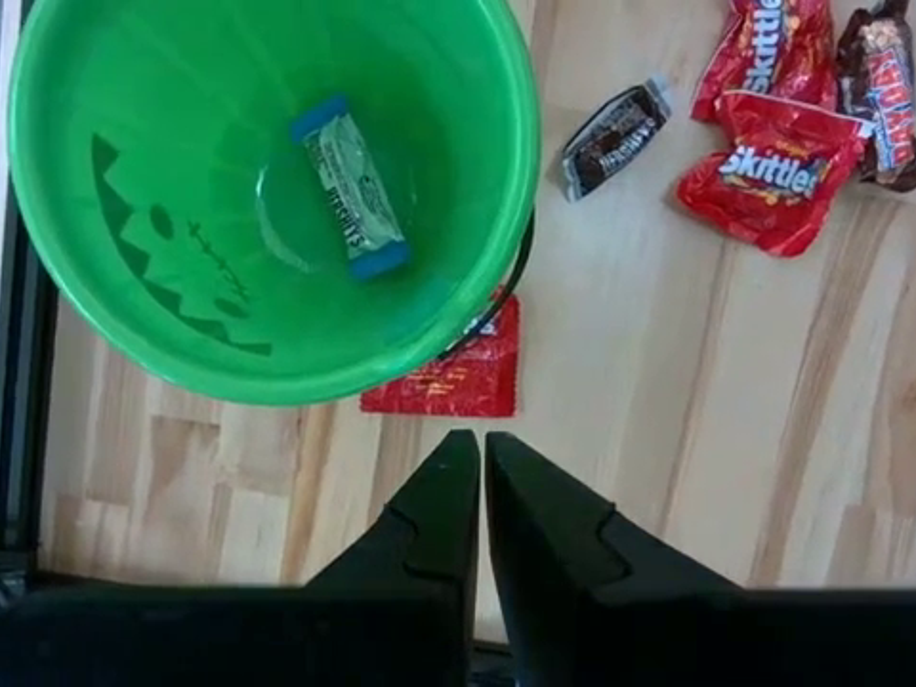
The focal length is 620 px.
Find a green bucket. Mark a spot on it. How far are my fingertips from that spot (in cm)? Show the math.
Where the fingertips would meet: pixel (484, 457), depth: about 11.0 cm
Green bucket: pixel (186, 231), depth: about 27.5 cm
Ahead = object depth - fingertip depth = 27.5 - 11.0 = 16.5 cm
Right of the fingertips: about -11.7 cm
Down from the fingertips: about -7.2 cm
Distance = sqrt(ahead^2 + right^2 + down^2) = sqrt(16.5^2 + (-11.7)^2 + (-7.2)^2) = 21.5 cm
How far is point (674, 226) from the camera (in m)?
0.326
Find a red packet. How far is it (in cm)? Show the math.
Position in the image: (771, 60)
Opposite edges: (712, 61), (832, 61)
Size in pixels = 832 - 712 = 120 px
Actual size: about 6.1 cm
Distance from the camera = focal length * actual size / size in pixels = 620 * 6.1 / 120 = 31.5 cm
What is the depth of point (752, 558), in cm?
34.8
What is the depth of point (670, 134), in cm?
32.0
